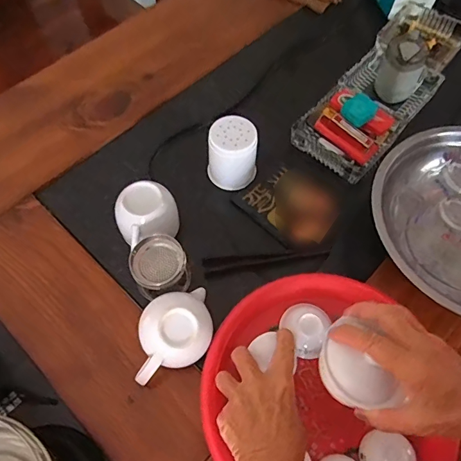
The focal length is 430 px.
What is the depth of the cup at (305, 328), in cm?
48.2
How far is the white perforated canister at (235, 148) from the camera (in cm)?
57.9
